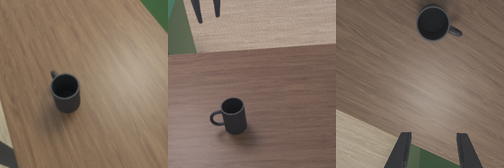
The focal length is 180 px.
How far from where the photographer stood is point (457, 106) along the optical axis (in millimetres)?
528

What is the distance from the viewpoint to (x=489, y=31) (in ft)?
1.404

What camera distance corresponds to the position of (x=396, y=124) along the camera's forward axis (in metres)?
0.567

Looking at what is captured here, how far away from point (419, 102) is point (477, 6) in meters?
0.293

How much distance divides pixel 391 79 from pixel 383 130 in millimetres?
182

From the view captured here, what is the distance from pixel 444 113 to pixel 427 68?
0.154 meters

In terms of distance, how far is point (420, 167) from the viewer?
1259 millimetres

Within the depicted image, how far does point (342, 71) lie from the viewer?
1.620 ft

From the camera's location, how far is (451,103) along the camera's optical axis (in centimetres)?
52.4

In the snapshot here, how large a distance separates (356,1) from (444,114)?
375mm

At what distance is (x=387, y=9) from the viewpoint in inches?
16.46

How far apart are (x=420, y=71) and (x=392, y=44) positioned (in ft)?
0.327

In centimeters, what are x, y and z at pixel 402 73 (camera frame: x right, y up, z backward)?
(-4.6, 2.9, -48.8)

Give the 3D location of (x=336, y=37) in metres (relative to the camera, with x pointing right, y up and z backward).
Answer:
(-0.204, 0.114, -0.453)

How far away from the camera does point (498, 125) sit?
55.4cm

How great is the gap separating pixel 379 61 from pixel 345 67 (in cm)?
9.2

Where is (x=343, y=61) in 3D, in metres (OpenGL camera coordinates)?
(-0.198, 0.058, -0.481)

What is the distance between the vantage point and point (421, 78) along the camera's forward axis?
492mm
